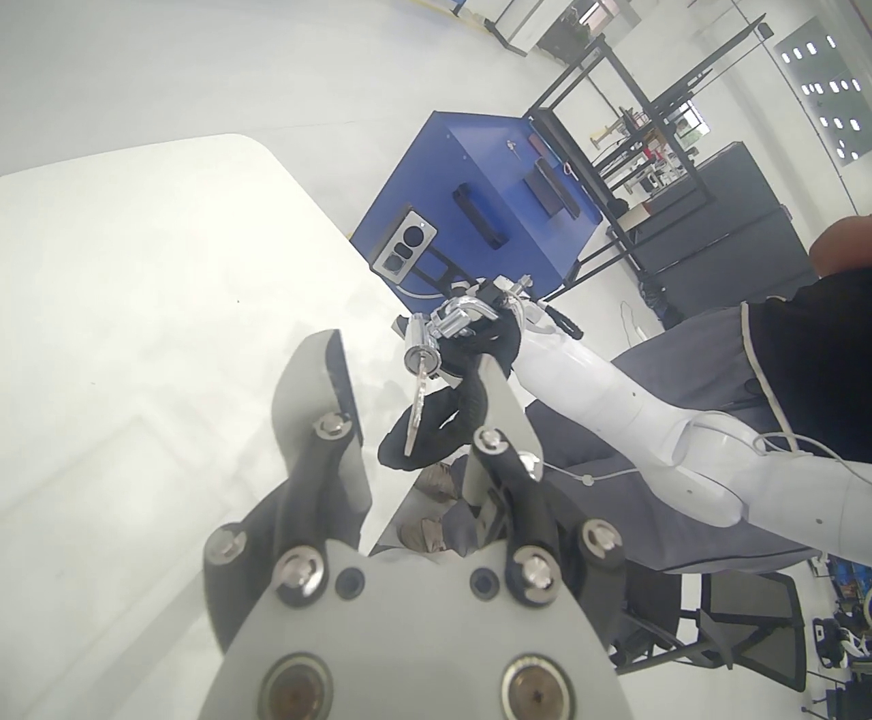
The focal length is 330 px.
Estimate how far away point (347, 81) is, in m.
2.01
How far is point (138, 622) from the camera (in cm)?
24.9
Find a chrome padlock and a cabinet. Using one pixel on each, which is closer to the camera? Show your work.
Chrome padlock: at (419, 338), depth ~ 16.6 cm
Cabinet: at (470, 198), depth ~ 63.2 cm
Depths: 16.6 < 63.2
Closer: chrome padlock
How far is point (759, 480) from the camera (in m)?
0.33
